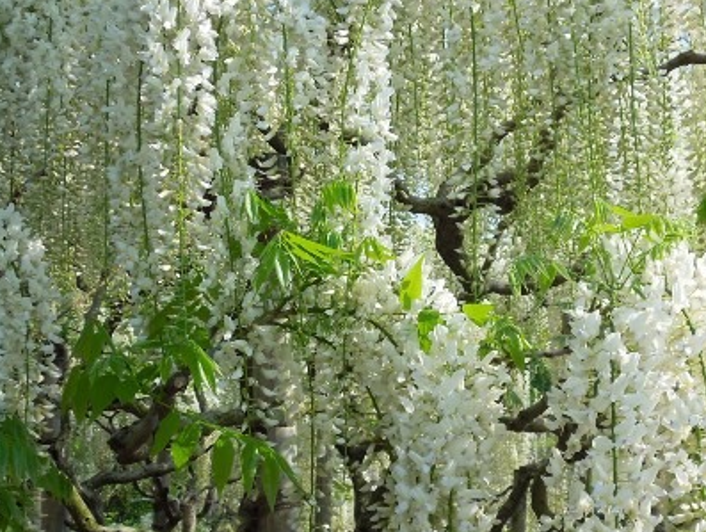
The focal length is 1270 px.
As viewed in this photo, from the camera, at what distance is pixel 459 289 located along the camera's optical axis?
4.97m

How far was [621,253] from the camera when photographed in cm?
335

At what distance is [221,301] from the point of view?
3.80m

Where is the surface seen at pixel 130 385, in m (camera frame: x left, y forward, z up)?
(0.63, 3.69, -0.34)

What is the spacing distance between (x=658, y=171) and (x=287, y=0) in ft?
4.53

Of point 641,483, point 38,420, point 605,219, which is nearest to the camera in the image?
point 641,483

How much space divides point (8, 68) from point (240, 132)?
1393 millimetres

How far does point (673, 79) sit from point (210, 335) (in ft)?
6.72

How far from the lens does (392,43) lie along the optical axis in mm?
4645

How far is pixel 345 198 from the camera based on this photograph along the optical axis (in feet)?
12.0

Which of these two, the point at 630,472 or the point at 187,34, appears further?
the point at 187,34

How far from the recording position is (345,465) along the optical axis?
4.68 metres

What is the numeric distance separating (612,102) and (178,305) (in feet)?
5.57

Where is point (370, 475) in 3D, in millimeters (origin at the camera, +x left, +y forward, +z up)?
(-89, 6142, -1016)

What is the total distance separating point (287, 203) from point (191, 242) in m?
0.42

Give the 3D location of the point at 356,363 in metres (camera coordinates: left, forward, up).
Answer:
(-0.01, 3.71, -0.29)

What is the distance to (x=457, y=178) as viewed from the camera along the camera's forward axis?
4743mm

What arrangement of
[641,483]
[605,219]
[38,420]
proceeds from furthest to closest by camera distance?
[38,420] → [605,219] → [641,483]

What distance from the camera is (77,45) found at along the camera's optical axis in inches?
189

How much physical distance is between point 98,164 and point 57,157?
414 mm

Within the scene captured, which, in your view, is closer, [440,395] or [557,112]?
[440,395]

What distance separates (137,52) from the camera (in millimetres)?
3974
